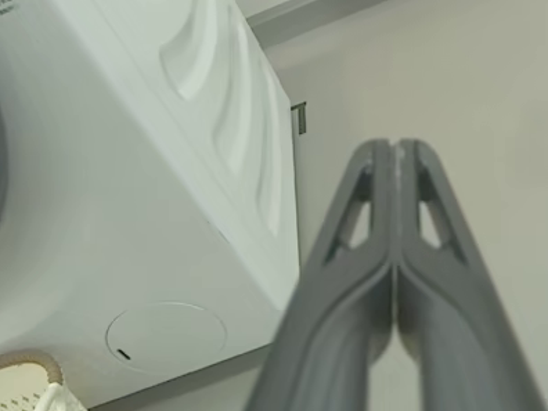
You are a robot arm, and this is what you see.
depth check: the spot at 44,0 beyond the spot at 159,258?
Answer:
nope
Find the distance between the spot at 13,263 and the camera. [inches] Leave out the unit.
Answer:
22.4
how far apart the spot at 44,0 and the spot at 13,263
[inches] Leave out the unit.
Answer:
9.0
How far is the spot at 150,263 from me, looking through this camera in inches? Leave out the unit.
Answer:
22.7
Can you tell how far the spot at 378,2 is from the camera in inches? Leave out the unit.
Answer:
42.5
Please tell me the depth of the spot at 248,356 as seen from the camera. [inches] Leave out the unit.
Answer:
27.4
